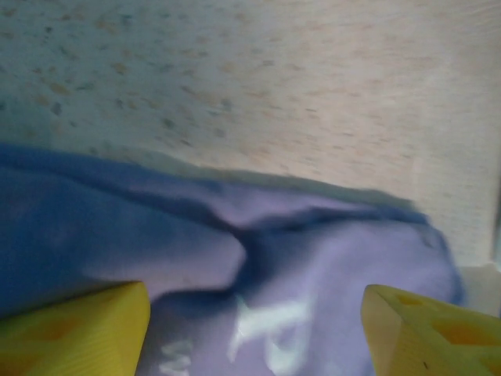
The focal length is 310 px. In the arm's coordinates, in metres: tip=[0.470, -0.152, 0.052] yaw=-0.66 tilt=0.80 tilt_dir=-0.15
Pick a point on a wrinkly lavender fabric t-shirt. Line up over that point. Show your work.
Wrinkly lavender fabric t-shirt: pixel (256, 274)
Where the gripper would land: (214, 277)
Offset right in the picture ≈ 0.017 m
Offset up in the picture ≈ -0.003 m
Picture right, in the arm's axes = (cos(yaw), sin(yaw)) = (cos(-0.66), sin(-0.66)) = (0.790, -0.613)
Picture up, in the arm's axes = (-sin(yaw), cos(yaw)) = (0.613, 0.790)
Move = offset right × picture right + offset up × picture up = 0.017 × (0.790, -0.613) + (-0.003) × (0.613, 0.790) = (0.012, -0.013) m
Goal = tip + move = (0.470, -0.152) + (0.012, -0.013) = (0.482, -0.165) m
Distance to move = √(0.012² + (-0.013)²) = 0.018 m
Lined up to begin with (within 0.02 m)? 0.018 < 0.02, so yes
